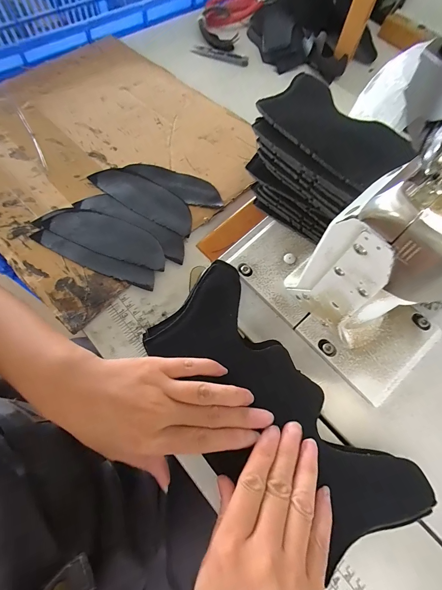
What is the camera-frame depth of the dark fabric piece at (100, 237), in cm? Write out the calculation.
Edge pixels: (51, 219), (165, 258)
Real span parallel to the image plane ≈ 13.5 cm
Apparent span = √((165 − 51)² + (258 − 219)²) = 120 px
Focal length ≈ 290 px
Depth = focal length × real span / apparent span = 290 × 13.5 / 120 = 32.6 cm
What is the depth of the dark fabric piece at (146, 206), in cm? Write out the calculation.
Edge pixels: (89, 176), (191, 231)
Real span parallel to the image plane ≈ 14.0 cm
Apparent span = √((191 − 89)² + (231 − 176)²) = 116 px
Depth = focal length × real span / apparent span = 290 × 14.0 / 116 = 35.0 cm
